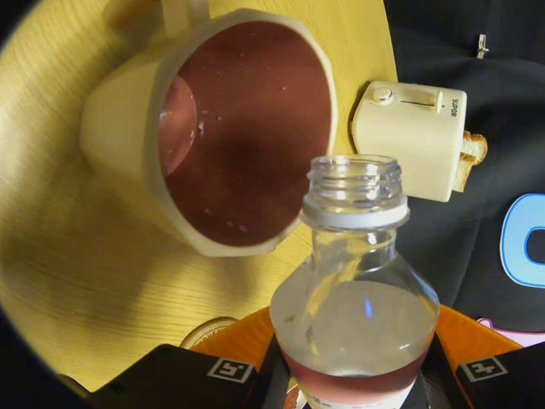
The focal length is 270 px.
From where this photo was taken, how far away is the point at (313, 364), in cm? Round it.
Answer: ~8 cm.
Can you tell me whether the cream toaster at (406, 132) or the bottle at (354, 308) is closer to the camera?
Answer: The bottle.
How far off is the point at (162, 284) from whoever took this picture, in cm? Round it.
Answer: ~18 cm.
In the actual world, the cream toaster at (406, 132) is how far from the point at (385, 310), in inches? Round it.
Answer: ~12 in.
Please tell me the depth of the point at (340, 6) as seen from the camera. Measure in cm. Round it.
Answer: ~26 cm.
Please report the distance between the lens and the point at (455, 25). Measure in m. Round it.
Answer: ~0.54 m.
